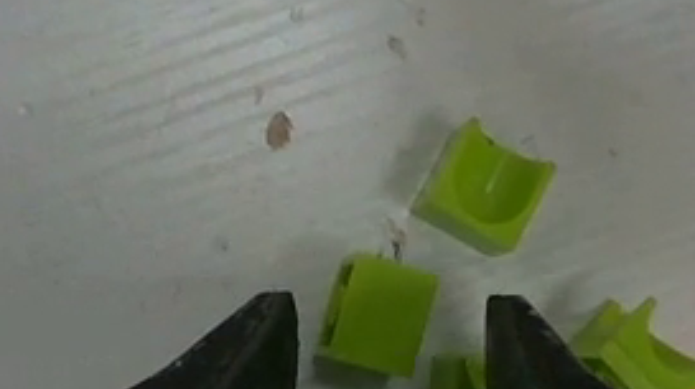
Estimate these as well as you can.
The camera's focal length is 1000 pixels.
Is the green lego at (482, 191) narrower than a width of 33 mm? True or false? Answer: True
Does the green lego at (482, 191) have to move left or right to be centred horizontally in the picture? Answer: left
